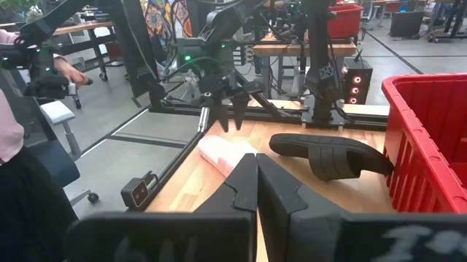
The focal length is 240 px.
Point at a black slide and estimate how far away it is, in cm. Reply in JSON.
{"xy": [339, 156], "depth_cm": 45.3}
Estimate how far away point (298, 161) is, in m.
0.602
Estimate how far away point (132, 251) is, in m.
0.035
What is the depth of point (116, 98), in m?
3.719
